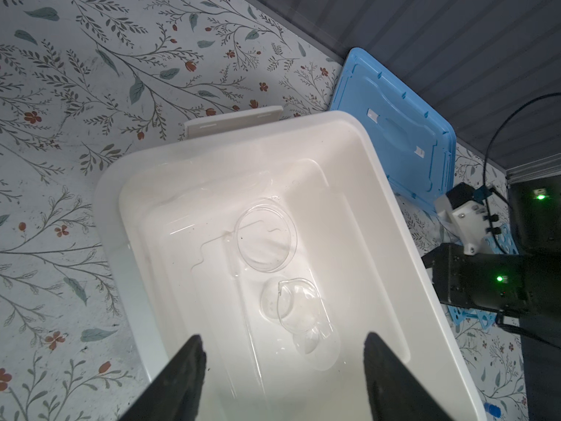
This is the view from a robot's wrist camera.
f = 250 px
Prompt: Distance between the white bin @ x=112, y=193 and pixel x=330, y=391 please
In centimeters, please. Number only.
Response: 36.8

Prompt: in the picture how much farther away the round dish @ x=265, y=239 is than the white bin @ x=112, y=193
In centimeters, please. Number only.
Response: 21.4

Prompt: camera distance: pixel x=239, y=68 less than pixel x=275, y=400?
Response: no

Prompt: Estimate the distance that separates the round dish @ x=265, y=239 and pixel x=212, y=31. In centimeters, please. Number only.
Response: 32.9

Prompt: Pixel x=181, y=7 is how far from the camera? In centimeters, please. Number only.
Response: 39.1

